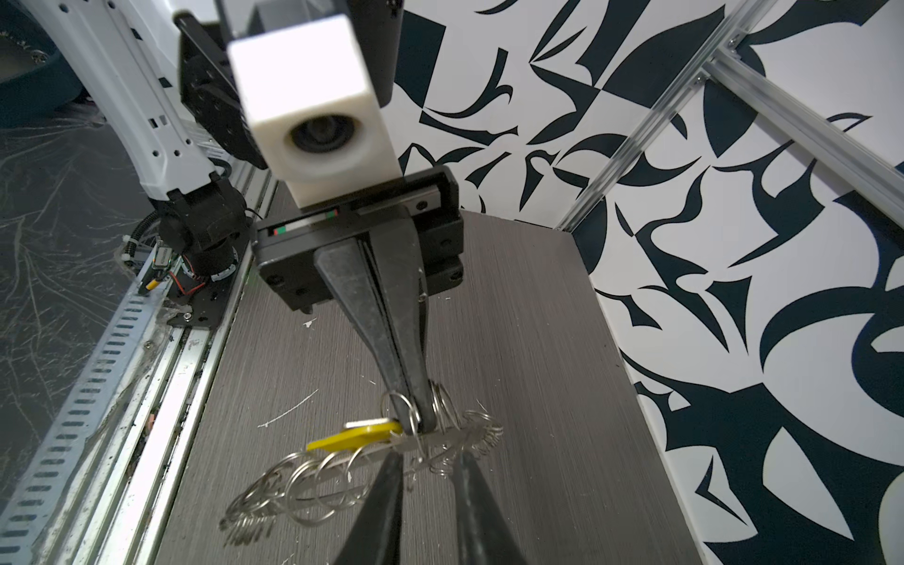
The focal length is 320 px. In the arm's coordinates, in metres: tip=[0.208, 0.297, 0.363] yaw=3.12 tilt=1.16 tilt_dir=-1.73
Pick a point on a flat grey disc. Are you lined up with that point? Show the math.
Flat grey disc: pixel (432, 442)
Where the gripper would land if lowered vertically: (331, 532)
Error right in the image ~ 0.009 m
Error up in the image ~ 0.012 m
Image right, in the arm's axes = (cos(yaw), sin(yaw)) = (cos(3.12), sin(3.12)) = (-1.000, 0.022)
Image up, in the arm's axes = (-sin(yaw), cos(yaw)) = (-0.022, -1.000)
Move = error right * image right + error up * image up = 0.009 * (-1.000, 0.022) + 0.012 * (-0.022, -1.000) = (-0.009, -0.012) m
New position = tip + move = (0.208, 0.297) + (-0.009, -0.012) = (0.199, 0.285) m
Distance to move = sqrt((-0.009)**2 + (-0.012)**2) = 0.015 m
Lined up (within 0.02 m)? 0.015 < 0.02, so yes
